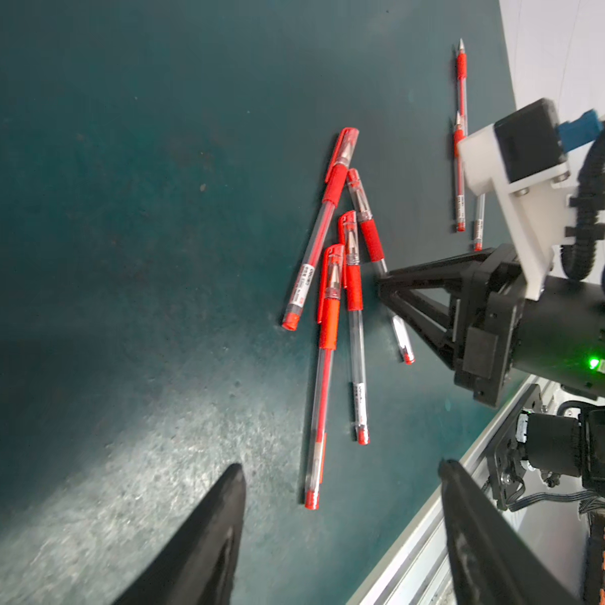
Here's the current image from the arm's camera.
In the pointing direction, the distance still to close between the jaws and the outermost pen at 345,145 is 0.192 meters.
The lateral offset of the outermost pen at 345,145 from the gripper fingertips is 0.002 meters to the right.
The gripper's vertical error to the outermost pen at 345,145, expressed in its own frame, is 0.067 meters up.
